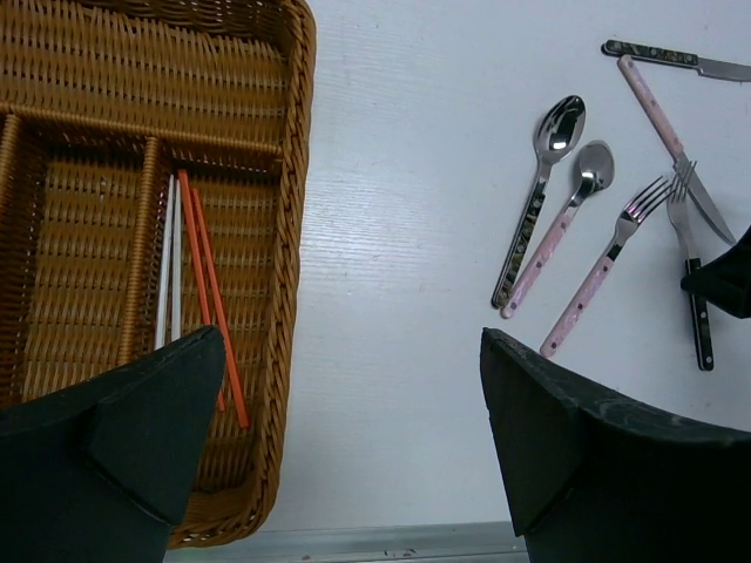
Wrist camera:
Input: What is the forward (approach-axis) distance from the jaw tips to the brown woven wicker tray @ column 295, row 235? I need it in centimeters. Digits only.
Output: 14.8
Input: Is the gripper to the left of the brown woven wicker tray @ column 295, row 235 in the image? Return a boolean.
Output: False
